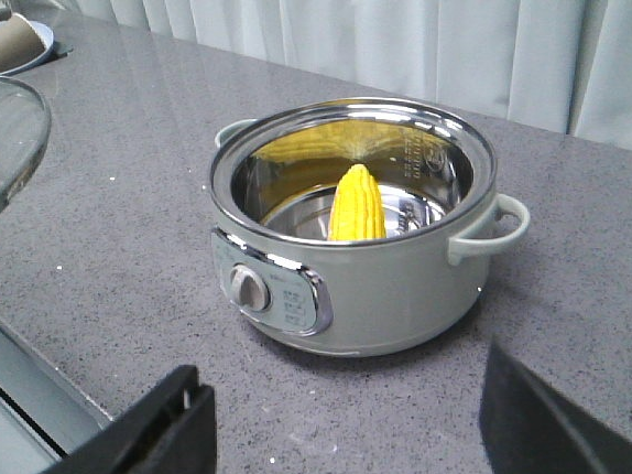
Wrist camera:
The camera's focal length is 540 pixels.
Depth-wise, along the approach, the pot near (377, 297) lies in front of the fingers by 256 millimetres.
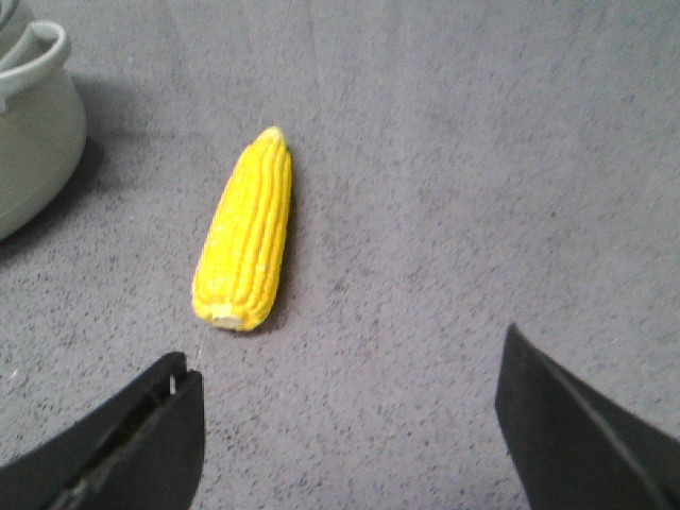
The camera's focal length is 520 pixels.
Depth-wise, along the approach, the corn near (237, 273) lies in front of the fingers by 185 millimetres.
